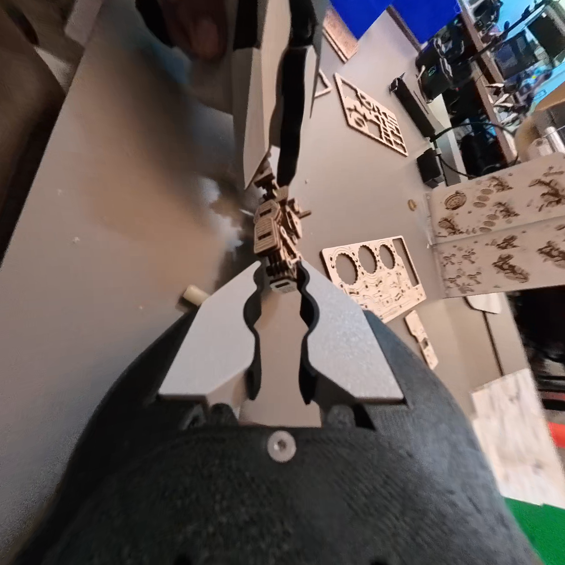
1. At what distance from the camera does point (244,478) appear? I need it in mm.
45 mm from the camera.
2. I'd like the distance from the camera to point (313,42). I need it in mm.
Point (313,42) sits about 164 mm away.
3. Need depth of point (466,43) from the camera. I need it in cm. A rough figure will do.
Around 181 cm.
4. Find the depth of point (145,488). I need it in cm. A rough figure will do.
Depth: 4 cm.
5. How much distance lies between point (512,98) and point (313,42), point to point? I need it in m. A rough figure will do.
Close to 2.29 m.
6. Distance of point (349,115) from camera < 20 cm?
no
